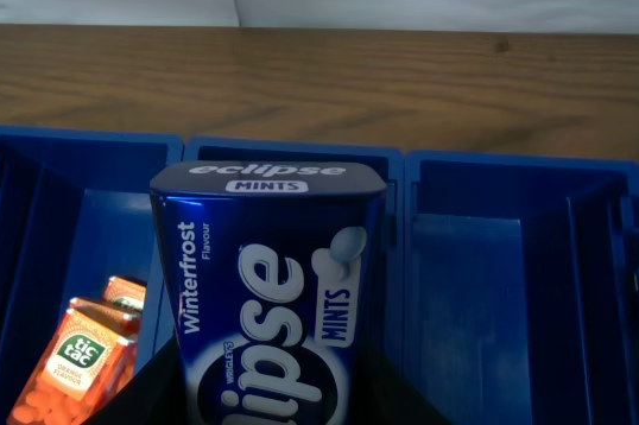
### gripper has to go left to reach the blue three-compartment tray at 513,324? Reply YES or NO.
NO

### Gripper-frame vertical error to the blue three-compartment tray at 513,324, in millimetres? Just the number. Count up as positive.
-88

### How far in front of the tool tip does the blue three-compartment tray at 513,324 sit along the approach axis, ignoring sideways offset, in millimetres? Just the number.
97

